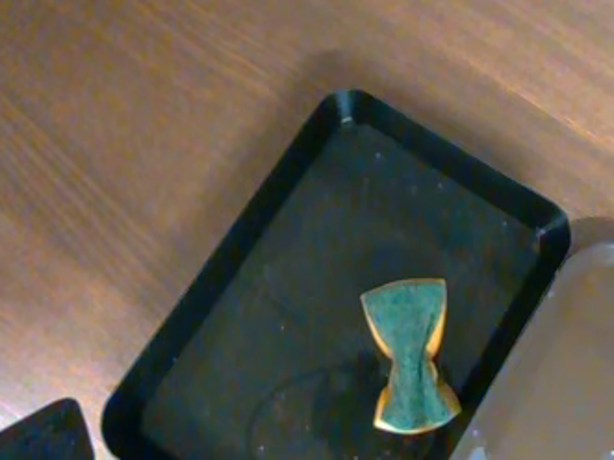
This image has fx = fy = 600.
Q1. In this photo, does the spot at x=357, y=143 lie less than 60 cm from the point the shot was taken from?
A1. yep

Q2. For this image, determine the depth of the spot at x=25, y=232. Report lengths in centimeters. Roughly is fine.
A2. roughly 45 cm

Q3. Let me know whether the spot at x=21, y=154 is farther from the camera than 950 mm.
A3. nope

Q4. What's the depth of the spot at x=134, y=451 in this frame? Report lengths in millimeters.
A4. roughly 401 mm

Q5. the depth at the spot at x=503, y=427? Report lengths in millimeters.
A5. roughly 379 mm

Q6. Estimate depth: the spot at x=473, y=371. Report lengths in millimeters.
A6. roughly 387 mm

